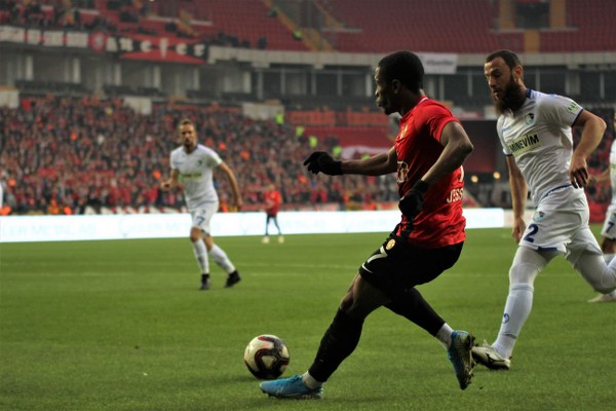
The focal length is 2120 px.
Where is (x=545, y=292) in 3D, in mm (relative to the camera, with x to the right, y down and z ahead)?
(3309, 1208, 29453)

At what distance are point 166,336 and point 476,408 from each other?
848 cm

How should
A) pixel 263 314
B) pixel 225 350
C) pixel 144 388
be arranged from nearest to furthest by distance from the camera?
pixel 144 388 < pixel 225 350 < pixel 263 314

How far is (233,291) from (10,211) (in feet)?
155

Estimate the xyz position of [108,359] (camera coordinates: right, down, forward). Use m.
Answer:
(-1.62, 1.25, 17.20)

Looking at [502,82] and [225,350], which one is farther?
[225,350]

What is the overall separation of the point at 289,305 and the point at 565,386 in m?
13.0

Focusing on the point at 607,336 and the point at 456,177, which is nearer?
the point at 456,177

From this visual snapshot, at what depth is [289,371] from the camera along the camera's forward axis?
15.6 metres

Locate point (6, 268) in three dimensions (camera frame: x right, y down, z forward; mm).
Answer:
(-6009, 1259, 42187)

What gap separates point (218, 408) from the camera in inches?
492

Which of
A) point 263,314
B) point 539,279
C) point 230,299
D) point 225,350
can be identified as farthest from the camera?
point 539,279

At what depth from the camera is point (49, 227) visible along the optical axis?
7069 cm

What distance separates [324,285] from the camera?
33219 mm

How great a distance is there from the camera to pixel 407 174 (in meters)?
12.5

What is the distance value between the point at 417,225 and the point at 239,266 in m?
30.9

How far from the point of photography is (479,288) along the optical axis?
31344 mm

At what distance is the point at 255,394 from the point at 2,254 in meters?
40.3

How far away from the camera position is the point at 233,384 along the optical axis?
14.4 metres

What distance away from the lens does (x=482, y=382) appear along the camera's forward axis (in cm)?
1420

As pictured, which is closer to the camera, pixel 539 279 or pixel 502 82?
pixel 502 82

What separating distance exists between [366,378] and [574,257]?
2456mm

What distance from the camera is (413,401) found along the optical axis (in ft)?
41.9
